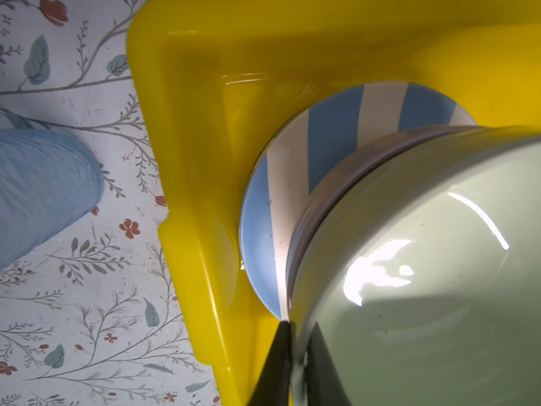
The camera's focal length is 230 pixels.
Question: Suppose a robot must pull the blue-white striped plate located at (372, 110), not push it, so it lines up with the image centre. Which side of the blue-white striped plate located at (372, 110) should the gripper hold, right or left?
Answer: Left

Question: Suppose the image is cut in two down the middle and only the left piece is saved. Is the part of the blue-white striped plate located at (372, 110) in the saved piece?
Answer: No

